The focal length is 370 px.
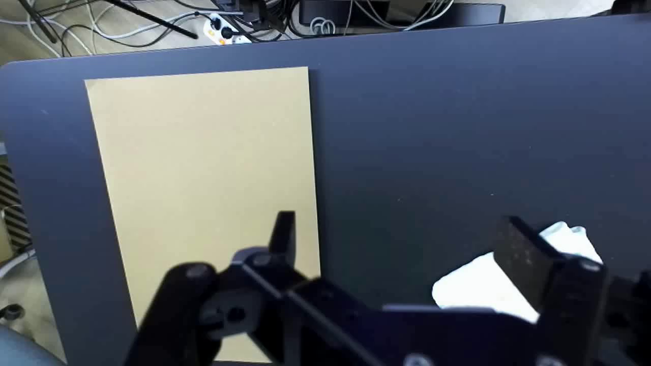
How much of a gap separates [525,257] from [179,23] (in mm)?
1539

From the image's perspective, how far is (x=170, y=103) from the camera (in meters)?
0.51

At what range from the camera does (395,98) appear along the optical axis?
0.48 meters

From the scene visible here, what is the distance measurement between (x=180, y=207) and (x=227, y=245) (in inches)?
3.46

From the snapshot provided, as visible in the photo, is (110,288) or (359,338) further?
(110,288)

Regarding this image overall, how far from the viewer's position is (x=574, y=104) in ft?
1.50

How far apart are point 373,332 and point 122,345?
0.70 m

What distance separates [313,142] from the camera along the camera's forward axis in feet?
1.65

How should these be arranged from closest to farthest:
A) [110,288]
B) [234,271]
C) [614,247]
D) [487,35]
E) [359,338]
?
[359,338], [234,271], [487,35], [614,247], [110,288]

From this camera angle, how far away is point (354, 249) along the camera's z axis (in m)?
0.54

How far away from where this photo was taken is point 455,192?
501 millimetres

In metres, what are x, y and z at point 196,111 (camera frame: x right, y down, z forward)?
(-0.178, -0.100, 0.506)

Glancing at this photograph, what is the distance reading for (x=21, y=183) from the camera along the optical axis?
0.56m

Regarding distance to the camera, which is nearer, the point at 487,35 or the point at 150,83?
the point at 487,35

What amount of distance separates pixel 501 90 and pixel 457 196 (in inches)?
5.65

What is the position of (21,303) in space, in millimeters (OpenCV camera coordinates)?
(-1391, 542, 1699)

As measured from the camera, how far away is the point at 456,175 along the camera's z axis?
494 mm

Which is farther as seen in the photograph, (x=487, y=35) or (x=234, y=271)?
(x=487, y=35)

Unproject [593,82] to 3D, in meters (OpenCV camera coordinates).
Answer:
(0.318, -0.123, 0.448)

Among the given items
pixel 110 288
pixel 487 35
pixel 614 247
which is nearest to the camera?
pixel 487 35

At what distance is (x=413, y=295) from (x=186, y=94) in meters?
0.43

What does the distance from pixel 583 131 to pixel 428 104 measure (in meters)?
0.19

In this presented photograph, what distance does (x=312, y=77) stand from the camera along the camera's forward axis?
1.573ft
